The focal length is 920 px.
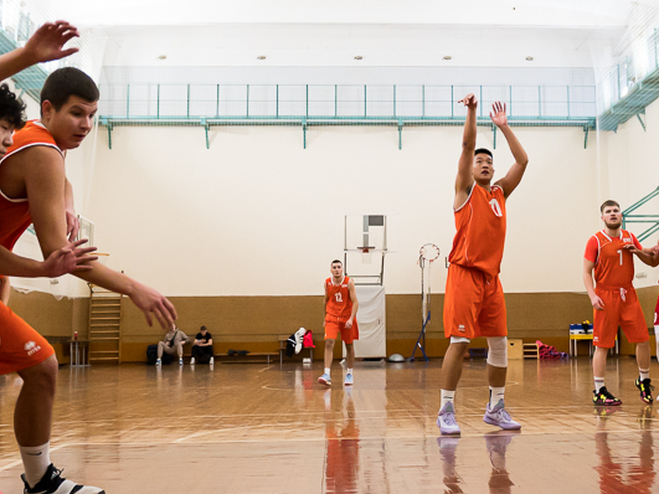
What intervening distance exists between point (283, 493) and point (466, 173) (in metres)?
2.81

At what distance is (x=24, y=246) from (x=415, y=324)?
10.3 metres

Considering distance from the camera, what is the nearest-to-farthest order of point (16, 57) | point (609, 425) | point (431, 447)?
point (16, 57)
point (431, 447)
point (609, 425)

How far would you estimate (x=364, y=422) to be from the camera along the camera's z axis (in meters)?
7.29

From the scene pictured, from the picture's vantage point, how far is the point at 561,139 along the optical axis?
26634mm

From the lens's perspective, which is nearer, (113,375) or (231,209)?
(113,375)

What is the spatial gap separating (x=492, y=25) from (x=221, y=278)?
33.8 feet

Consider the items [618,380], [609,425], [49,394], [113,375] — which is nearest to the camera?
[49,394]

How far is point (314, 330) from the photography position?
25.7 m

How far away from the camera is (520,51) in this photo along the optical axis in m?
26.6

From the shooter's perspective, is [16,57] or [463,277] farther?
[463,277]

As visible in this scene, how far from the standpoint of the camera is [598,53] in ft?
86.0

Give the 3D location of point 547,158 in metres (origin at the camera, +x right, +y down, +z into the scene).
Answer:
(6.44, -2.61, 26.42)

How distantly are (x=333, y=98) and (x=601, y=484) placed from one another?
77.8ft

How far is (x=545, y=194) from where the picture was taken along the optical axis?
26.2 metres

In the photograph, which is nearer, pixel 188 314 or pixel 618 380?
pixel 618 380

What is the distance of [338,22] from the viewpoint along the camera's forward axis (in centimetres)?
2453

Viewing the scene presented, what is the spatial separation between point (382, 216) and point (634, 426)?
20056 mm

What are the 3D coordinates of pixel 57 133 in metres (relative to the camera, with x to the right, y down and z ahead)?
(-0.98, -0.42, 3.51)

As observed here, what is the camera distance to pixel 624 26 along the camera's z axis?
2475 cm

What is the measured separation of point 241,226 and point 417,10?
7.82 m

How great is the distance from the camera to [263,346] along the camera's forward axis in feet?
85.0

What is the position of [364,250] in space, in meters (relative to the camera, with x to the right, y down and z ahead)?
(1.01, 0.07, 25.77)
